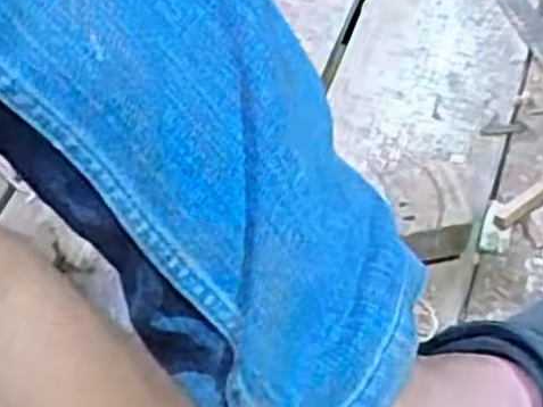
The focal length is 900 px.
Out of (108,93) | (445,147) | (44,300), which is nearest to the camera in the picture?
(44,300)

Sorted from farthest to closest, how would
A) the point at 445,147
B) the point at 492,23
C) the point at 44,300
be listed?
the point at 492,23
the point at 445,147
the point at 44,300

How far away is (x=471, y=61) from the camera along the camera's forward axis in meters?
0.754

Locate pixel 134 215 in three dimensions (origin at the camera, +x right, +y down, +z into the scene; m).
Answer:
(-0.051, 0.004, 0.339)

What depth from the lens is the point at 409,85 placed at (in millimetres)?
738

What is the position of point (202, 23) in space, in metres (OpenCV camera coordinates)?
(-0.027, -0.071, 0.349)

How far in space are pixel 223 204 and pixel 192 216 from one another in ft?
0.045

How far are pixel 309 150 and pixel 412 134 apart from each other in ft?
1.155

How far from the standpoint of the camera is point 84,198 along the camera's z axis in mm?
343

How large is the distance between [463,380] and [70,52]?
211mm

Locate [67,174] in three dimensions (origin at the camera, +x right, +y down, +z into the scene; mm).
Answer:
(-77, -11, 339)

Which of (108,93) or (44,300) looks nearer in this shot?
(44,300)

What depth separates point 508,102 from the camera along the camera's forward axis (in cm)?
72.4

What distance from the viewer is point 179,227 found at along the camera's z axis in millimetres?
346

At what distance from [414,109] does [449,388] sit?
0.375 meters

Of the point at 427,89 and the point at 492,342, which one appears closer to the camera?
the point at 492,342

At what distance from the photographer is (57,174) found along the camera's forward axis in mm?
341

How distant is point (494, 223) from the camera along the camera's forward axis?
26.51 inches

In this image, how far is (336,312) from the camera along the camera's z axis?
0.372 m

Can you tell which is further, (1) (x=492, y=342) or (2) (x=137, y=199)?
(1) (x=492, y=342)

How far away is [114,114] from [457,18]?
1.710 feet

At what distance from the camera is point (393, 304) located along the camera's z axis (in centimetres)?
38.3

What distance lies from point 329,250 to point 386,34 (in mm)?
440
